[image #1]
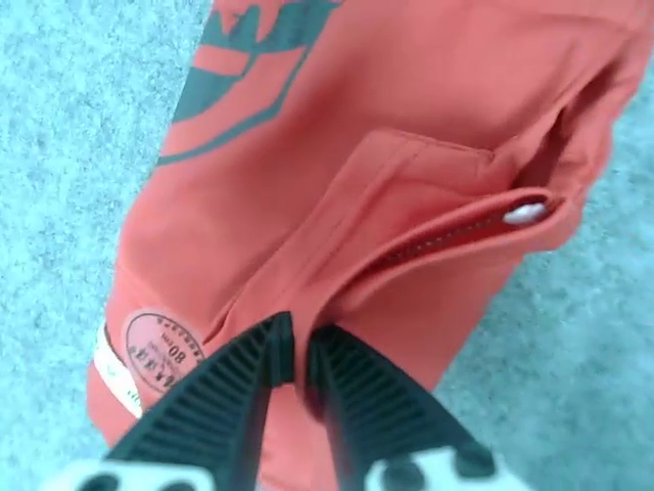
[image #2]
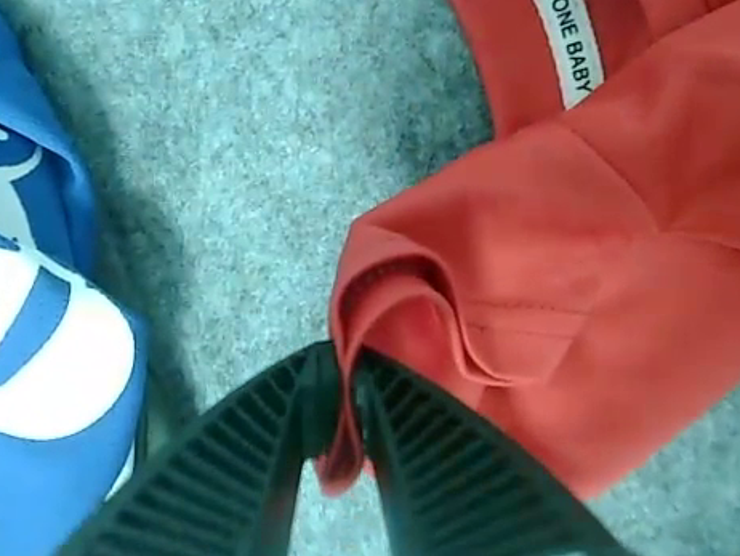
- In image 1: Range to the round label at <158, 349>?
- 16.1 cm
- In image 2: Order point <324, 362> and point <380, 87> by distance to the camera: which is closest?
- point <324, 362>
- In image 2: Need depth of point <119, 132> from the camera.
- 19.4 cm
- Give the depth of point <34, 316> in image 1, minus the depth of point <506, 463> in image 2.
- 11.5 cm
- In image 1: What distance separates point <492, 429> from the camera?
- 16.8 cm
